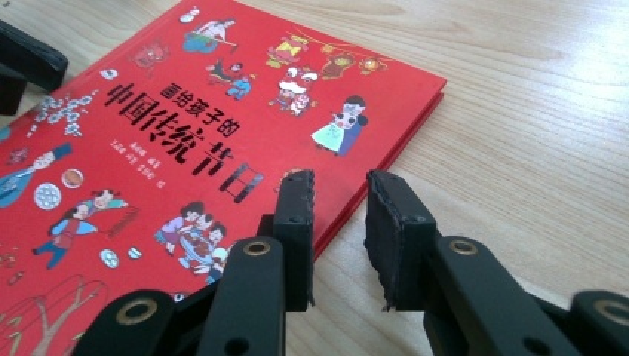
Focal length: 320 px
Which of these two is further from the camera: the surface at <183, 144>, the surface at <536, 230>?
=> It's the surface at <183, 144>.
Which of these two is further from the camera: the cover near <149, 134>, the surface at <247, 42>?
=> It's the surface at <247, 42>.
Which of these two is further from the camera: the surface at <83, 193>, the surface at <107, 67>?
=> It's the surface at <107, 67>.
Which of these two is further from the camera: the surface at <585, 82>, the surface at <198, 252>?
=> It's the surface at <585, 82>.
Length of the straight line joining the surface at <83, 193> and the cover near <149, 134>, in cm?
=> Best guess: 3.7 centimetres.
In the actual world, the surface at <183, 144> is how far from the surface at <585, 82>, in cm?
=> Looks like 17.9 centimetres.
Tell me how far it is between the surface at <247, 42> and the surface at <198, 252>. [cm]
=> Roughly 12.4 centimetres in a straight line.
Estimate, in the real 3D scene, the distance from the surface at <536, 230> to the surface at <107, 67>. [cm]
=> approx 22.4 centimetres
